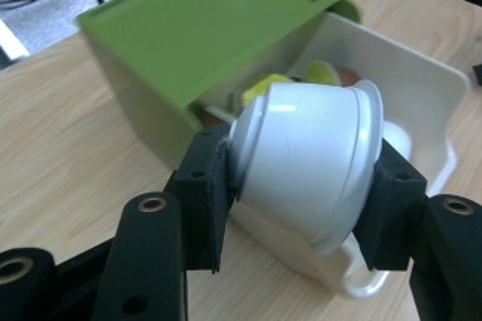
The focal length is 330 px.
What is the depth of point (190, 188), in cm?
7.4
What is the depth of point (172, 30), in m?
0.211
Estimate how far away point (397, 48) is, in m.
0.214
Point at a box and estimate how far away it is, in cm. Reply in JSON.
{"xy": [423, 81], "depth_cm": 21.6}
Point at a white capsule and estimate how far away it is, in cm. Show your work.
Location: (308, 163)
Endpoints: (235, 167), (373, 167)
Size in the image = 373 − 235 = 138 px
True size ≈ 3.6 cm
Distance = focal length × true size / size in the image = 330 × 3.6 / 138 = 8.6 cm
